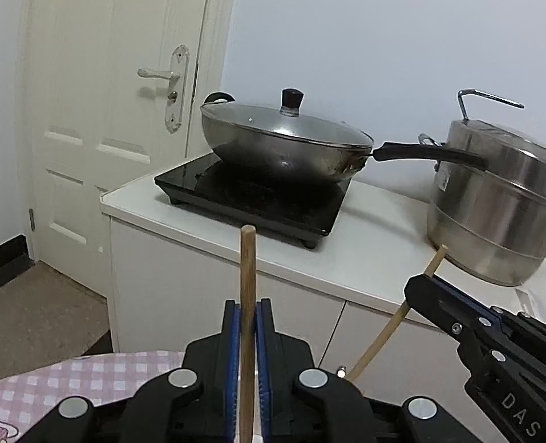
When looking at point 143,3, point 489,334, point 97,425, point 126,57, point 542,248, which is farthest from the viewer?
point 126,57

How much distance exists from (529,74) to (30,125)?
1722 mm

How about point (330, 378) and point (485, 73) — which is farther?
point (485, 73)

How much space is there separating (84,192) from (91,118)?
0.29 m

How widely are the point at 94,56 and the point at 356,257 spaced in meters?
1.04

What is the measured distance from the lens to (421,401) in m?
0.07

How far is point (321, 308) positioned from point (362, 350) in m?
0.09

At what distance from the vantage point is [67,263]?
1387 millimetres

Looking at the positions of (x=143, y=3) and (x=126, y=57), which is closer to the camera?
(x=143, y=3)

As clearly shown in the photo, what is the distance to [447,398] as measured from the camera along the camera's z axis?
437 mm

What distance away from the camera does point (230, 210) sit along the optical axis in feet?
1.64

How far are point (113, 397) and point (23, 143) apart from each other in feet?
4.60

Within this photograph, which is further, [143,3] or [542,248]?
[143,3]

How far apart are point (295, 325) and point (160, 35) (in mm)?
873

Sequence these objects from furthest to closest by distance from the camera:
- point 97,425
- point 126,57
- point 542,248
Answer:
point 126,57 → point 542,248 → point 97,425

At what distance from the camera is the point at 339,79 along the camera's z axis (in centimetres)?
79.7

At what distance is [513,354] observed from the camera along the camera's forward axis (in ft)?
0.35

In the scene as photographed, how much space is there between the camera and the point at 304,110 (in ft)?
2.79

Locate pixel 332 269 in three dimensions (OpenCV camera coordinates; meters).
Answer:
(0.081, 0.065, 0.468)

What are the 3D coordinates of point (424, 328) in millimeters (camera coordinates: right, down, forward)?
(201, 139, 418)

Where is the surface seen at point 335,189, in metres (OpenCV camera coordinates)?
(0.115, -0.059, 0.641)

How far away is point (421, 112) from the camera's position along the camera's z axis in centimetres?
76.4

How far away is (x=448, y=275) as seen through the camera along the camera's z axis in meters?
0.51
